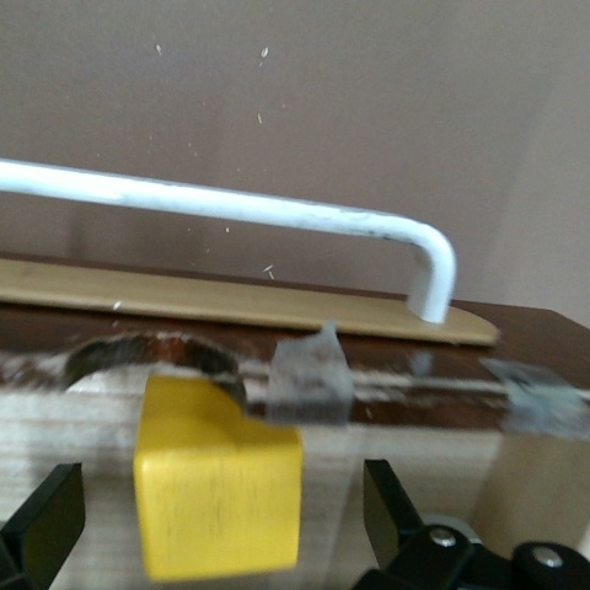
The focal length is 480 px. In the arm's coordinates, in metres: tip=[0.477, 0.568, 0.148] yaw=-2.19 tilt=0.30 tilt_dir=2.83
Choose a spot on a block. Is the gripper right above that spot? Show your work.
Block: pixel (218, 494)
Spot straight below the gripper: (224, 470)
Gap right in the picture ≈ -0.002 m
Gap up in the picture ≈ 0.015 m (measured parallel to the ground, though from here the point appears below the landing spot)
Picture right, in the arm's axes = (cos(yaw), sin(yaw)) = (cos(-2.19), sin(-2.19)) = (-0.580, -0.814)
Picture up, in the arm's axes = (-sin(yaw), cos(yaw)) = (0.814, -0.580)
Move = gap right × picture right + gap up × picture up = -0.002 × (-0.580, -0.814) + 0.015 × (0.814, -0.580) = (0.013, -0.007) m
New position = tip + move = (0.477, 0.568) + (0.013, -0.007) = (0.490, 0.561) m
Distance to move = √(0.013² + (-0.007)²) = 0.015 m
Lined up (within 0.02 m)? 0.015 < 0.02, so yes
